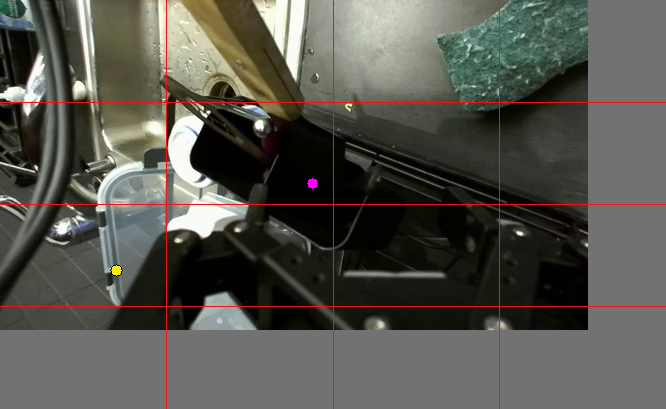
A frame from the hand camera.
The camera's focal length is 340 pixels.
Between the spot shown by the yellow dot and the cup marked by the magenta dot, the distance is 299mm.
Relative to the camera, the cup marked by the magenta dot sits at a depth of 224mm.
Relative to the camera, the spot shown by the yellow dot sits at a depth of 393mm.
